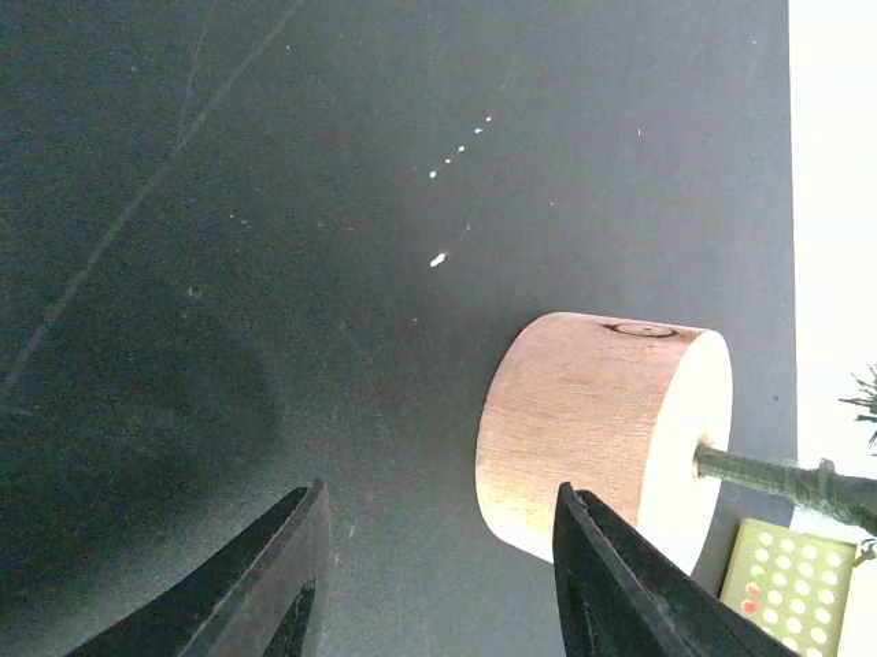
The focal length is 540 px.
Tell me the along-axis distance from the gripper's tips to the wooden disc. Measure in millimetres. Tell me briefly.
Around 46 mm forward.
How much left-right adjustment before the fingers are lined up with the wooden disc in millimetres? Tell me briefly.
From here, 40 mm to the right.
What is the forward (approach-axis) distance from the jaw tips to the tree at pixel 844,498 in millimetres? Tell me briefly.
Roughly 30 mm.
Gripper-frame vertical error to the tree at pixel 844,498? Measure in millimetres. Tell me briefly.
Go 23 mm down.
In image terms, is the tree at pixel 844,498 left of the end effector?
No.
